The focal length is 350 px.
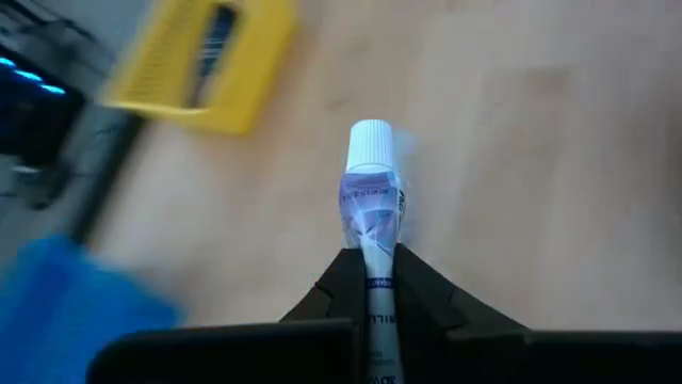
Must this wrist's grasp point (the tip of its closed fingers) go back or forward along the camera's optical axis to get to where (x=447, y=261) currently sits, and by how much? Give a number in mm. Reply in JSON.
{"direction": "forward", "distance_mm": 83}

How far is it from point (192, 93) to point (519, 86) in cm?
26.0

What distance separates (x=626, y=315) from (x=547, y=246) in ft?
0.140

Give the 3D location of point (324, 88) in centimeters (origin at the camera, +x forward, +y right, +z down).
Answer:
(27.2, -1.5, -8.5)

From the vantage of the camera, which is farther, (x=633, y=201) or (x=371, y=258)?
(x=633, y=201)

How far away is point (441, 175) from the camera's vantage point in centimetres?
21.2

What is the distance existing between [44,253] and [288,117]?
197 millimetres

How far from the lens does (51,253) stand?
0.792 ft

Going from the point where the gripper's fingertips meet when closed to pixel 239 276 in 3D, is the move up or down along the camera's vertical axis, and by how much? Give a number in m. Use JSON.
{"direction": "down", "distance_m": 0.037}

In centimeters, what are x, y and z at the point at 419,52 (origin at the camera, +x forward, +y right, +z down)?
(25.1, 5.5, -10.4)

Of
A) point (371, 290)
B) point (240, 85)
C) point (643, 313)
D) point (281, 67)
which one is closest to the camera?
point (371, 290)

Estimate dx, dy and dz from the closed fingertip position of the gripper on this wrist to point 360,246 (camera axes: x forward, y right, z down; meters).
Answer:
(-0.015, -0.006, -0.005)

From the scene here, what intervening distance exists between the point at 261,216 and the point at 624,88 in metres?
0.237

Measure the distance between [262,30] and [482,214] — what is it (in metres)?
0.198

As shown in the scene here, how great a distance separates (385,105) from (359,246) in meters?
0.172

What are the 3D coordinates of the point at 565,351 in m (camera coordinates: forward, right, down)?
(0.035, 0.023, 0.016)

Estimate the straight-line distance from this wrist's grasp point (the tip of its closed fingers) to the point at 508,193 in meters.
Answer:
0.120

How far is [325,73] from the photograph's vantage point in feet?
0.911

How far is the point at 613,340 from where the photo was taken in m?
0.035

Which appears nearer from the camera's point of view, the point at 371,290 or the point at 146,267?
the point at 371,290

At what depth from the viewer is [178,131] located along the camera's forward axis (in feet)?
1.042

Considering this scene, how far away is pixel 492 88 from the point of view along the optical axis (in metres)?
0.221

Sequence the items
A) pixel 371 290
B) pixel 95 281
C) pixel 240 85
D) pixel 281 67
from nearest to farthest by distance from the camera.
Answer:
1. pixel 371 290
2. pixel 95 281
3. pixel 240 85
4. pixel 281 67

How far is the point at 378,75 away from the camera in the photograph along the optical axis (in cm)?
25.7

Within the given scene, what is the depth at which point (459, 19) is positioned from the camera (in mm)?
249

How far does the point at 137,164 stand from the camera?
32.2 centimetres
